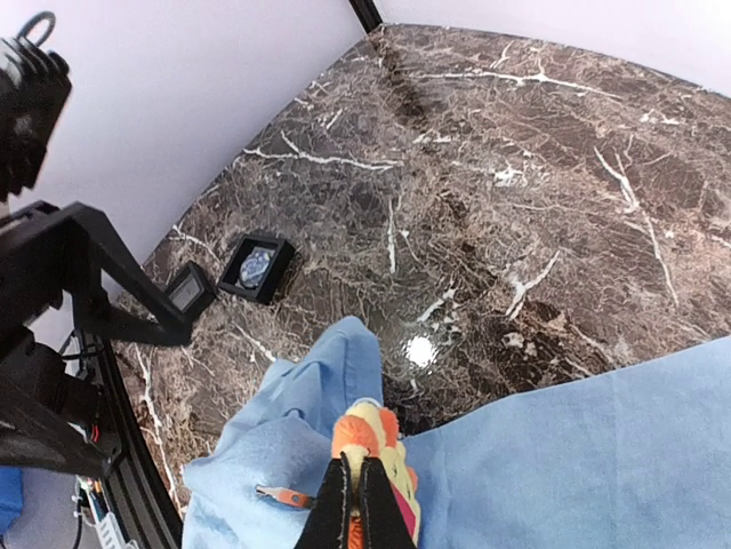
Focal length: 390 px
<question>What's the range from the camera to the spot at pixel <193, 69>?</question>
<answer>19.7 in</answer>
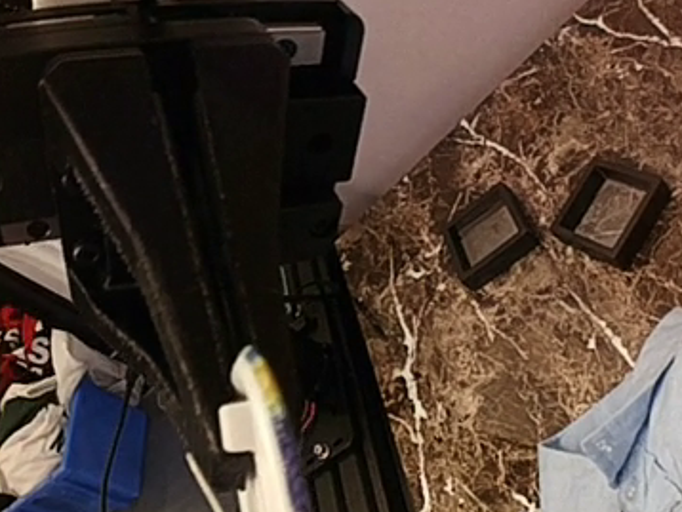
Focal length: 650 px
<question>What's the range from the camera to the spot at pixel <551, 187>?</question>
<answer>20.5 in</answer>
